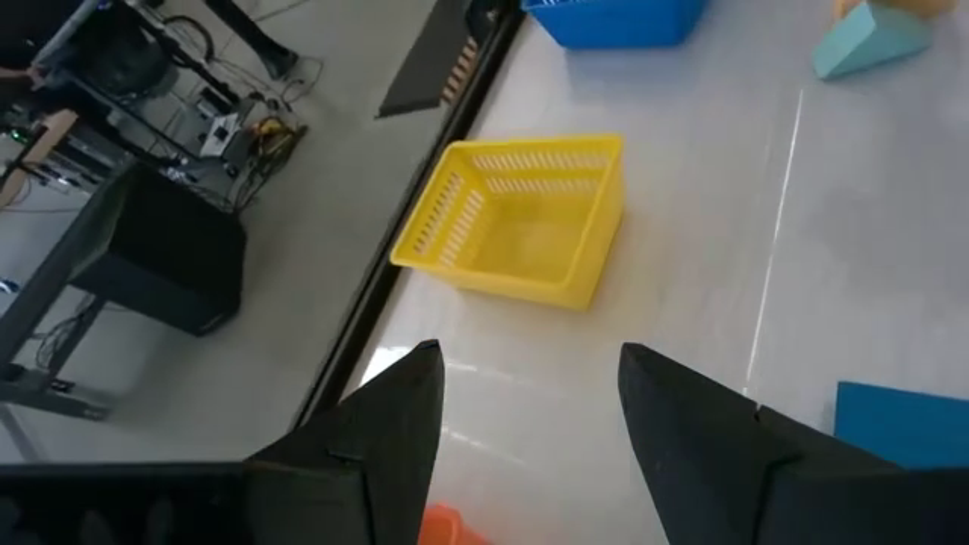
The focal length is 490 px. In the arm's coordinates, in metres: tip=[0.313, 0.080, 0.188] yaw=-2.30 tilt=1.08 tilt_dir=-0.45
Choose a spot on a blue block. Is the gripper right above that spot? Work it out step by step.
Blue block: at (880, 35)
Spot straight below the gripper: (688, 521)
Gap right in the picture ~ 0.173 m
Gap up in the picture ~ 0.230 m
Picture right, in the arm's axes = (cos(yaw), sin(yaw)) = (cos(-2.30), sin(-2.30)) = (-0.666, -0.746)
Picture up, in the arm's axes = (-sin(yaw), cos(yaw)) = (0.746, -0.666)
Move = gap right * picture right + gap up * picture up = 0.173 * (-0.666, -0.746) + 0.230 * (0.746, -0.666) = (0.056, -0.282) m
Goal = tip + move = (0.313, 0.080) + (0.056, -0.282) = (0.369, -0.202) m
Length of the move = sqrt(0.056**2 + (-0.282)**2) = 0.288 m
Lined up (within 0.02 m)? 0.288 >= 0.02, so no
